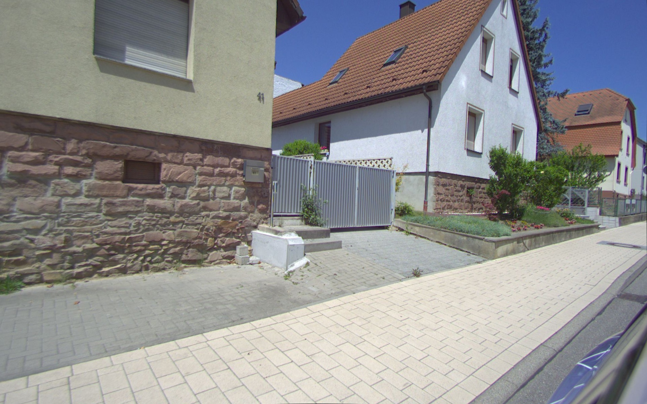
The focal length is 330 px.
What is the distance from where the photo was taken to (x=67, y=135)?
4.31 meters

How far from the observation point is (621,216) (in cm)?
1595

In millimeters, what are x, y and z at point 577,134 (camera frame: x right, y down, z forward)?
(23149, -5519, 29983)

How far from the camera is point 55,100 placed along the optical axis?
4.17 m

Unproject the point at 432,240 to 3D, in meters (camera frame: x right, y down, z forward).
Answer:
(2.73, 0.97, 8.03)

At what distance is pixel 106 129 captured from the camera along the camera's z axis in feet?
15.1

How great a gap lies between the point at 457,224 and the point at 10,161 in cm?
786

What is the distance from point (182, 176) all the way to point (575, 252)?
8.98 metres

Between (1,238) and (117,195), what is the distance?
129cm

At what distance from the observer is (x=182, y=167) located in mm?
5240

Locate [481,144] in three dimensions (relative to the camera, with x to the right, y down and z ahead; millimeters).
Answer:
(5750, -1827, 11846)

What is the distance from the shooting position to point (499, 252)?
6996mm

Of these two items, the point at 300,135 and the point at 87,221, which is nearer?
the point at 87,221

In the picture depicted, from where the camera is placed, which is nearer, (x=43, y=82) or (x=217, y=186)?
(x=43, y=82)

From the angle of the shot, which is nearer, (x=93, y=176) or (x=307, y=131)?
(x=93, y=176)

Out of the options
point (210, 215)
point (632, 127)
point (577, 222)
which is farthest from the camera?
point (632, 127)

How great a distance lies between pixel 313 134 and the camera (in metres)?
14.8

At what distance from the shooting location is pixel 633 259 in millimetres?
7586

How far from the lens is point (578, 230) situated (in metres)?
10.9

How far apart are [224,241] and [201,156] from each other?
1453 millimetres

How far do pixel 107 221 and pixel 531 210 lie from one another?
11.8m

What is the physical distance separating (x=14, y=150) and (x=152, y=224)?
180 cm

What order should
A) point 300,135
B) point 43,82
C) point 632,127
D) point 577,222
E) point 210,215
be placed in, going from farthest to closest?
point 632,127, point 300,135, point 577,222, point 210,215, point 43,82
